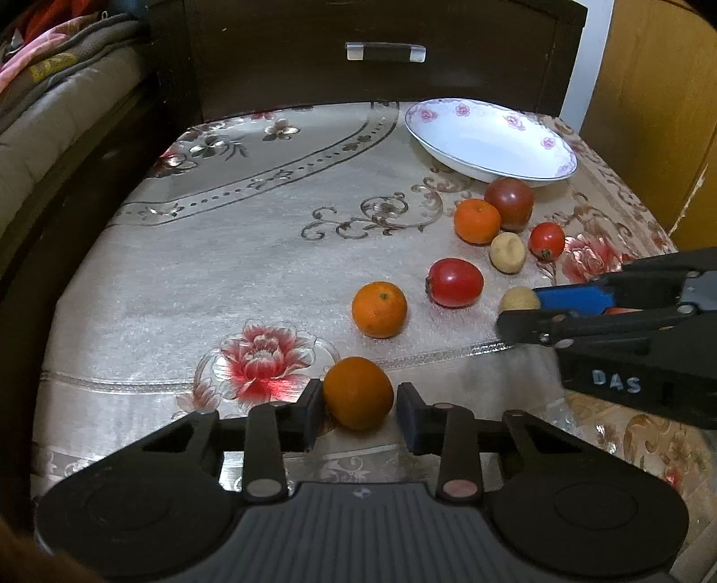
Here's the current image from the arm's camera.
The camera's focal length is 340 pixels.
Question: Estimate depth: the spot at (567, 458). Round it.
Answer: The camera is 6 cm from the spot at (567, 458).

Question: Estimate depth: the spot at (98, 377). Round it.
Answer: The camera is 16 cm from the spot at (98, 377).

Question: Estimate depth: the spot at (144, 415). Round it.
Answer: The camera is 15 cm from the spot at (144, 415).

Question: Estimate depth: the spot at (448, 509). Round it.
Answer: The camera is 5 cm from the spot at (448, 509).

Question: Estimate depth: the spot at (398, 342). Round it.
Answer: The camera is 19 cm from the spot at (398, 342).

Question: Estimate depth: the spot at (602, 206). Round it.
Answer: The camera is 28 cm from the spot at (602, 206).

